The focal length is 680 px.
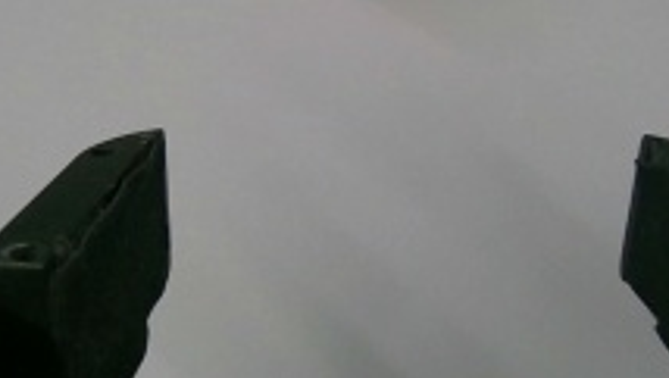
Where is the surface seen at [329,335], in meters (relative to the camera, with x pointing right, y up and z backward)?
(-0.001, -0.036, -0.173)

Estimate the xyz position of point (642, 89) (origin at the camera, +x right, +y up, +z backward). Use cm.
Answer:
(9.4, 3.1, -20.5)

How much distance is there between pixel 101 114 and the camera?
224 mm

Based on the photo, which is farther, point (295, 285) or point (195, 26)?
point (195, 26)

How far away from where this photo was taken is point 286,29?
0.776ft

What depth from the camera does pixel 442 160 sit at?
0.198 m

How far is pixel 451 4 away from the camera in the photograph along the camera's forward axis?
9.25 inches

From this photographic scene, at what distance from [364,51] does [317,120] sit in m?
0.033

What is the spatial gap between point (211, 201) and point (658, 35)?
5.96 inches

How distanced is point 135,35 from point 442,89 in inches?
4.46

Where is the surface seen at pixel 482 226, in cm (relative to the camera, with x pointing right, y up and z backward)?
(4.0, -1.0, -18.5)

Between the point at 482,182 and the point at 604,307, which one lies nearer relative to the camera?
the point at 604,307

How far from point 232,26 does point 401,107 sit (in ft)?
0.238

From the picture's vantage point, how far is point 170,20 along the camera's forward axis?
24.7 cm

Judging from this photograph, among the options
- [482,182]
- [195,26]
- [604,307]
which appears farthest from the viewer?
[195,26]

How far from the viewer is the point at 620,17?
22.3 centimetres

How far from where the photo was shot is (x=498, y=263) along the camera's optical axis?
178 mm

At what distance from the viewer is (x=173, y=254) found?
0.191 meters

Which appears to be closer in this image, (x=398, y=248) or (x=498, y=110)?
(x=398, y=248)

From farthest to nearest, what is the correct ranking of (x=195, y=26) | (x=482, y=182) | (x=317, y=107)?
(x=195, y=26) > (x=317, y=107) > (x=482, y=182)

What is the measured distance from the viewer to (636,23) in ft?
0.723
